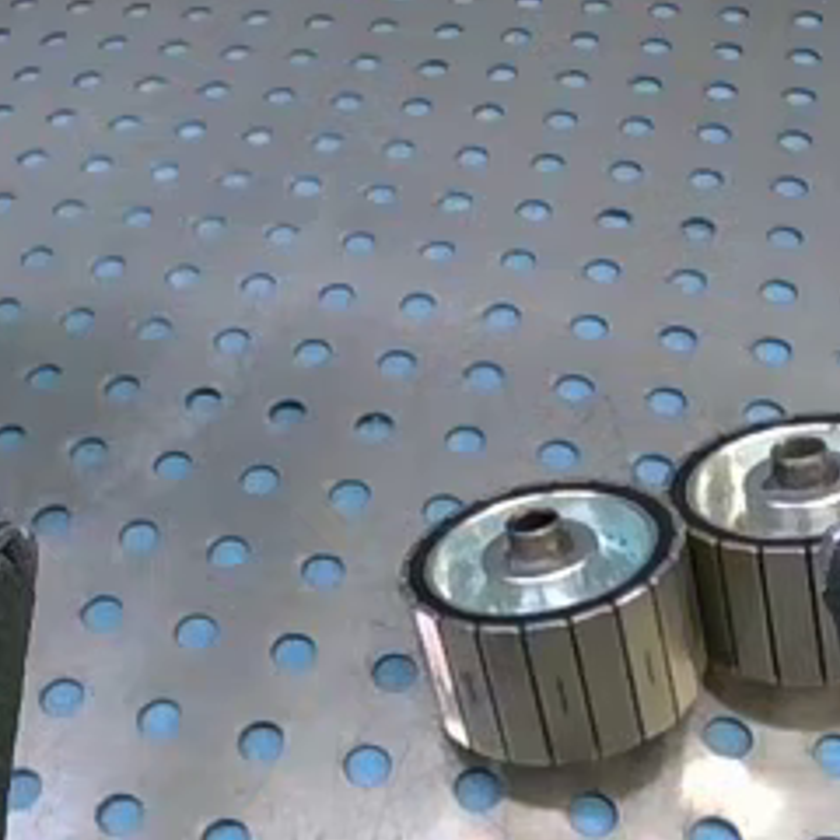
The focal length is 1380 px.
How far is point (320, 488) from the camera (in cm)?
22.4
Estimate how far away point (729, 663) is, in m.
0.180
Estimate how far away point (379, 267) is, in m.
0.256
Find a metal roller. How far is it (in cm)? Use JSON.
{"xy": [551, 600], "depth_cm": 17.1}
